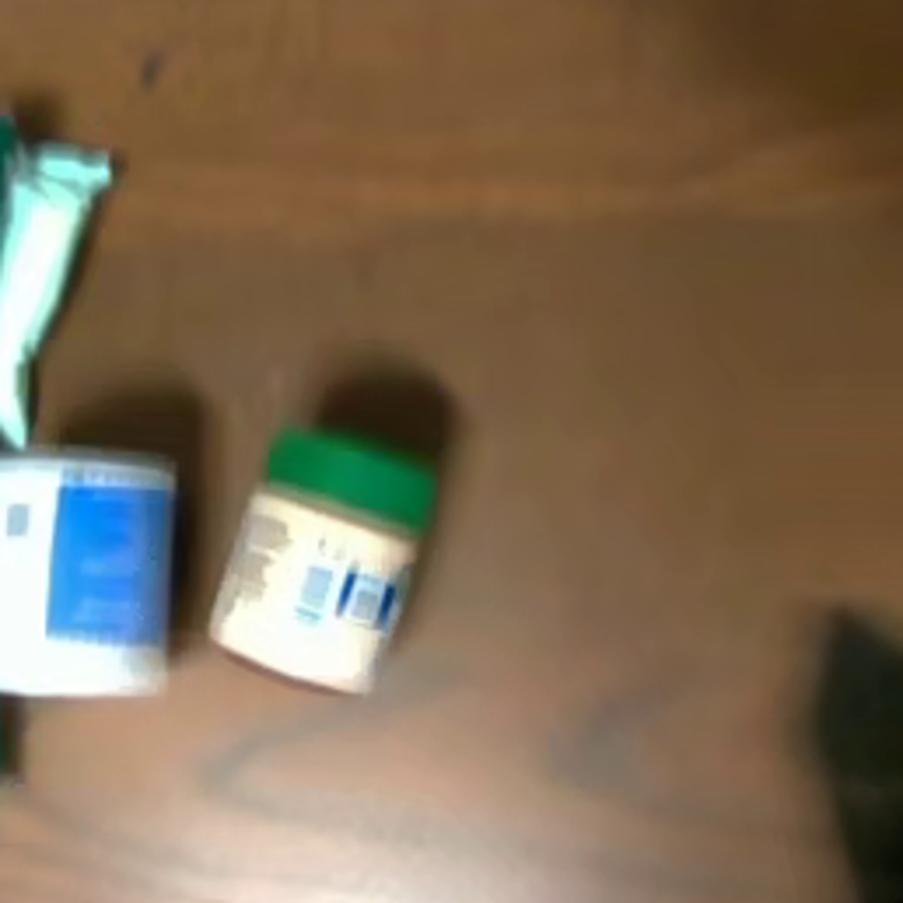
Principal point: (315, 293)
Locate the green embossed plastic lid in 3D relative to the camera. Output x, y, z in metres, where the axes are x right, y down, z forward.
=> (0.006, 0.062, 0.403)
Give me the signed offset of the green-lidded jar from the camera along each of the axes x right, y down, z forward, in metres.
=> (-0.001, 0.104, 0.393)
